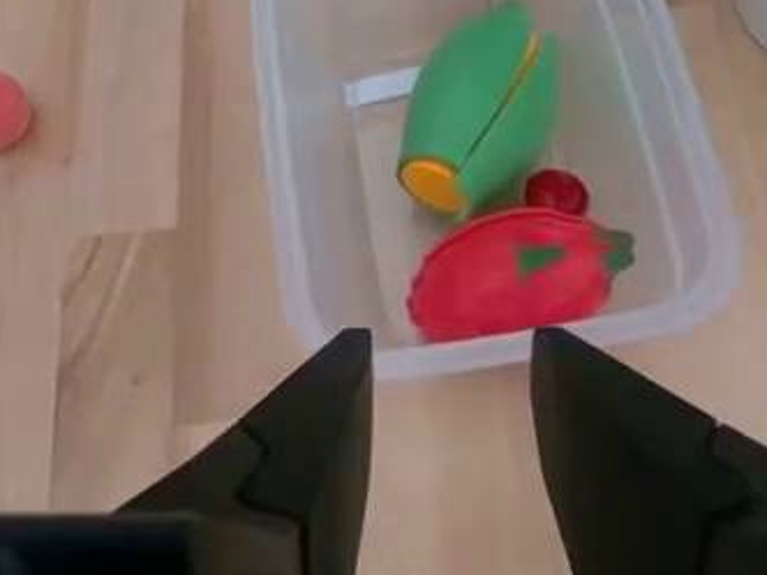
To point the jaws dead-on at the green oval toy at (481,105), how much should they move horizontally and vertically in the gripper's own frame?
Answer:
1.8 cm right / 0.6 cm up
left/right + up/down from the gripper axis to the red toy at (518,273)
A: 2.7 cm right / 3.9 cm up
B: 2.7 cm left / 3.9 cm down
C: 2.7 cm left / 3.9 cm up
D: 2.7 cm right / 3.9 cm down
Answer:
D
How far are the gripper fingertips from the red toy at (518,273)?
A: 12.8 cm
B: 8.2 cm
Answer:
A
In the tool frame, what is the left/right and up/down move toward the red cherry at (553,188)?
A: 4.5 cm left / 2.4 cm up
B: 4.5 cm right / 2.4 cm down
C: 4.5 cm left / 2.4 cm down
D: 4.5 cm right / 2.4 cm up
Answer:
B
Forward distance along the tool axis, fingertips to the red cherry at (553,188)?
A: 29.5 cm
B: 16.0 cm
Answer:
B
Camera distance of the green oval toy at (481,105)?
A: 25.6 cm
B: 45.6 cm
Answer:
A
